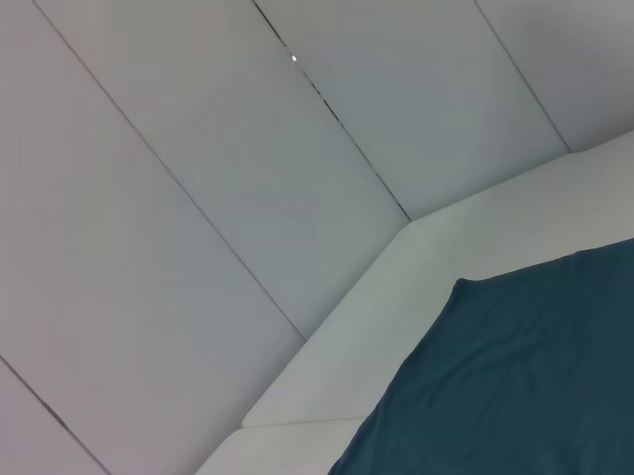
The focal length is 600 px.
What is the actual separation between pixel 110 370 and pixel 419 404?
1.845ft

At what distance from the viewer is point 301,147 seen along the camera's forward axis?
131.4 cm

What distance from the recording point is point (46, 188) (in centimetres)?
99.4

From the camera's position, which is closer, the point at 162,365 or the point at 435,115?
the point at 162,365

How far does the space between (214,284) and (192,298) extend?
0.051 m

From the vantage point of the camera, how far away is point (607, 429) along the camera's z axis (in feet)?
1.444

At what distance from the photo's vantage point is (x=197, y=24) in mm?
1228

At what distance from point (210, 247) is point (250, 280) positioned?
0.330 ft

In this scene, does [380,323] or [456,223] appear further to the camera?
[456,223]

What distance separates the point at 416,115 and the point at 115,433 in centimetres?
81.6

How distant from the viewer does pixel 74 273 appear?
0.988 meters

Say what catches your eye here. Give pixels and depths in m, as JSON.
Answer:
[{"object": "shirt", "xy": [515, 376], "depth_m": 0.575}, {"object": "pale panelled wall", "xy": [199, 149], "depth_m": 1.170}]

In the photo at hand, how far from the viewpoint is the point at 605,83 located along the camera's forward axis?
0.925 m

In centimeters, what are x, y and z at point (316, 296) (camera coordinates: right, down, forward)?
(-1.3, 11.5, 124.6)

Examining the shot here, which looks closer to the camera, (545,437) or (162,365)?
(545,437)

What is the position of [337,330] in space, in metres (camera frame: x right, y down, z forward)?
(0.026, 0.160, 1.078)

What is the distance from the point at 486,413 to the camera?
557mm

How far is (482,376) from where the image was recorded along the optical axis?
24.08 inches
